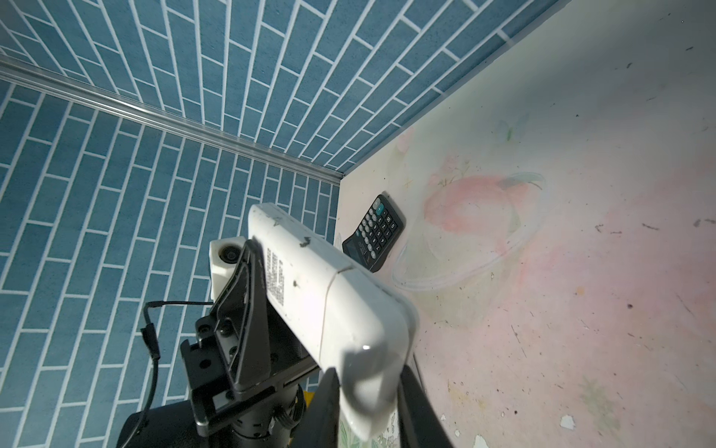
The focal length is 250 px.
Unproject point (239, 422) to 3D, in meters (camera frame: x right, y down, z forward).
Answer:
(-0.097, 0.135, 0.195)

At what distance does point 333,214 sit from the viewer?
833 millimetres

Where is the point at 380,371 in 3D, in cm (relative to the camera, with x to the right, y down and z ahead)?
(0.6, 4.5, 8.9)

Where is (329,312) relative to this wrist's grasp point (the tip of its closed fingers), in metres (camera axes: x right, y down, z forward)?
(-0.014, -0.020, 0.011)

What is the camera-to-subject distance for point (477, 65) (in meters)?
0.403

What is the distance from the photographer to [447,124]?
41.7 cm

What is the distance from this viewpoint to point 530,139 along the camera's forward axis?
11.51 inches

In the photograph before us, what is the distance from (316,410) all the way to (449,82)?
1.679 feet

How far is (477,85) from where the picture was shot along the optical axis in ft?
1.232

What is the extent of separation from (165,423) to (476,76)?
52.0 cm

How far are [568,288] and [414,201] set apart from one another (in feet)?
0.863

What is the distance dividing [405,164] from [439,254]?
0.199 metres

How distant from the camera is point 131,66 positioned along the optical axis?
48.3 cm

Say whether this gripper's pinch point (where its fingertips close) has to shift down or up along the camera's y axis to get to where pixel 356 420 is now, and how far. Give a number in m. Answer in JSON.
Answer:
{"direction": "down", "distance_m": 0.018}

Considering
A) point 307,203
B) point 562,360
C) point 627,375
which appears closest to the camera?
point 627,375

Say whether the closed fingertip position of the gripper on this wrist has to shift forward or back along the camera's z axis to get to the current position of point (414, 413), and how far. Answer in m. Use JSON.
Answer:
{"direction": "back", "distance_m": 0.024}

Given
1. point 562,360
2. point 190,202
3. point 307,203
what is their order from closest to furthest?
point 562,360 < point 190,202 < point 307,203

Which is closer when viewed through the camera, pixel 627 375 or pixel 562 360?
pixel 627 375

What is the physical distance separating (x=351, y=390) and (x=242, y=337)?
0.301 feet

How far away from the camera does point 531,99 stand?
0.985ft

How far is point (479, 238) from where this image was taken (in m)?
0.326

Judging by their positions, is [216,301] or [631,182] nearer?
[216,301]

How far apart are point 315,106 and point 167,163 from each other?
39.9cm

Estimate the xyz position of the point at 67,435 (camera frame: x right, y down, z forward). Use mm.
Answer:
(-569, 356, 481)

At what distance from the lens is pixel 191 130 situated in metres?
0.638

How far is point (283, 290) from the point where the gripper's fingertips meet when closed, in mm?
65
